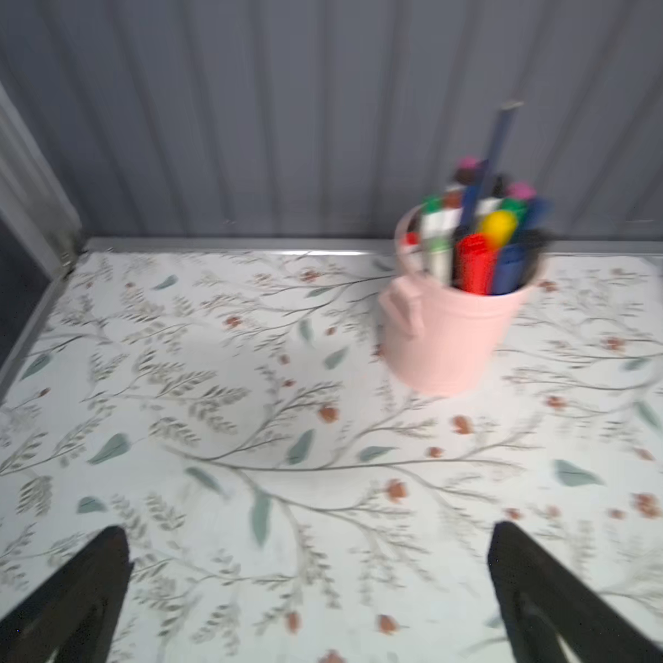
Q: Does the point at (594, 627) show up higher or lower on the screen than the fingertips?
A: lower
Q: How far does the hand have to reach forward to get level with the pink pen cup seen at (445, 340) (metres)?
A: about 0.161m
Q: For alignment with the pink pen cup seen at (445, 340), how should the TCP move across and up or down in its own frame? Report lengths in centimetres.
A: 9.4cm to the right, 3.1cm down
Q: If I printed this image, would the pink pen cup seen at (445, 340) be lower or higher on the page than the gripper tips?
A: higher
